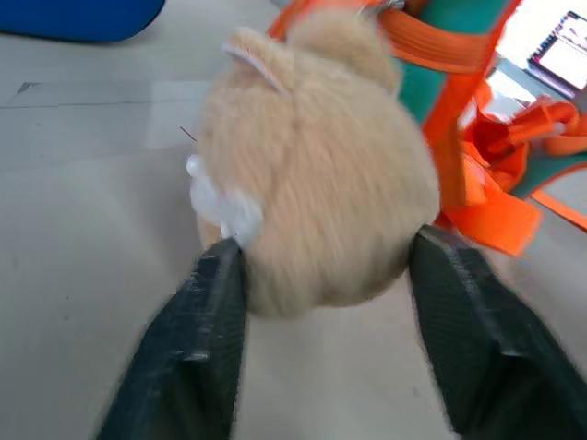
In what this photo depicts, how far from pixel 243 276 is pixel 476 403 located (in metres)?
0.057

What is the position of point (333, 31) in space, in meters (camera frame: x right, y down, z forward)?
(0.012, -0.055, 0.105)

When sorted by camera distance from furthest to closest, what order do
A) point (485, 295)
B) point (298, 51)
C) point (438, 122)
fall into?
1. point (438, 122)
2. point (298, 51)
3. point (485, 295)

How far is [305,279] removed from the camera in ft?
0.284

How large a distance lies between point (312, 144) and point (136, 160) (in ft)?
0.382

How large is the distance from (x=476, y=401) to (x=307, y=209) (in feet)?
0.166

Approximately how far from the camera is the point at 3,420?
0.087 meters

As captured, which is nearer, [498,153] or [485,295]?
[485,295]

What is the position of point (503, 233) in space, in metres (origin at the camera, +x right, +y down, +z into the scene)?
(0.113, 0.007, 0.194)

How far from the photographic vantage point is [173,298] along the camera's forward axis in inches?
2.79

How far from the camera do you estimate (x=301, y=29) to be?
10.7cm

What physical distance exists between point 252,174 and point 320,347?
0.251ft

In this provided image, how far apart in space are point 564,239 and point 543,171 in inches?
5.09

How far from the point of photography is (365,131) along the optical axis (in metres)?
0.090

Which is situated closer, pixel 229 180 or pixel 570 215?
pixel 229 180

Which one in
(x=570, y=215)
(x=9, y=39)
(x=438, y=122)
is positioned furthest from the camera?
(x=570, y=215)

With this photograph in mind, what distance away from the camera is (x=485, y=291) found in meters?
0.068

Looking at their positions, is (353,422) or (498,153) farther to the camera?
(498,153)

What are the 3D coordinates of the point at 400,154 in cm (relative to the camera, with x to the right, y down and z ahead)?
(2.7, -1.7, 9.2)

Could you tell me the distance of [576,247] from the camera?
0.979 feet

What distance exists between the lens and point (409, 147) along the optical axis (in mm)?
95

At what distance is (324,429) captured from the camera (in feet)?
0.372

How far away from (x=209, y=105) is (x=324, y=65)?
33mm
